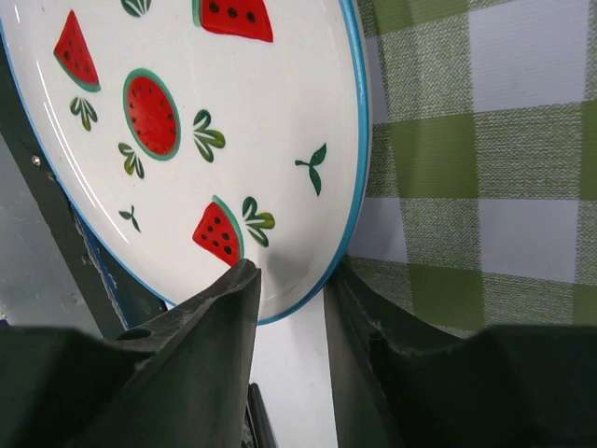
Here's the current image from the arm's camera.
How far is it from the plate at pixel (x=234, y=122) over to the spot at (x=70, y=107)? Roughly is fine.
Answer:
About 0.11 m.
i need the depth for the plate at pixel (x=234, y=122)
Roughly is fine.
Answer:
Roughly 0.14 m from the viewpoint.
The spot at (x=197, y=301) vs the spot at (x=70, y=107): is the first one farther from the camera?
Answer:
No.
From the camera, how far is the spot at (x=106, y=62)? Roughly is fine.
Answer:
Estimated at 0.16 m.
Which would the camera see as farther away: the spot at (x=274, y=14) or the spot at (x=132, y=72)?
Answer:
Farther: the spot at (x=132, y=72)
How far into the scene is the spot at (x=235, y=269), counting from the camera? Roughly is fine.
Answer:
Looks like 0.13 m.
